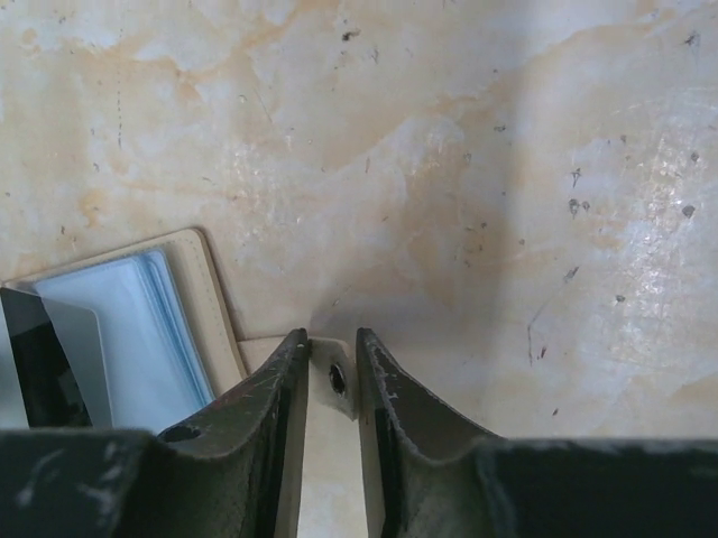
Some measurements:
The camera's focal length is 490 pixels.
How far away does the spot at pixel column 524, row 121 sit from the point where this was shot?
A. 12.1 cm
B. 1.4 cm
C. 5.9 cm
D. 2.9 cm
A
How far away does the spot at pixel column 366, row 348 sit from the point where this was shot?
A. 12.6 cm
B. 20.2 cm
A
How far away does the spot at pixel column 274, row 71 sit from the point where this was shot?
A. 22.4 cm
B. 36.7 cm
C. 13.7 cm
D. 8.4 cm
C
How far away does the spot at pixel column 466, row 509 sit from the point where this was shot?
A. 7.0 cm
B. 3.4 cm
B
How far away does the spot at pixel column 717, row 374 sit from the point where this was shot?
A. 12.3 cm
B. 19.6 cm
A
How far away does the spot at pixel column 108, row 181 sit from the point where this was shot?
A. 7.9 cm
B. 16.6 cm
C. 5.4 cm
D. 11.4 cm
B
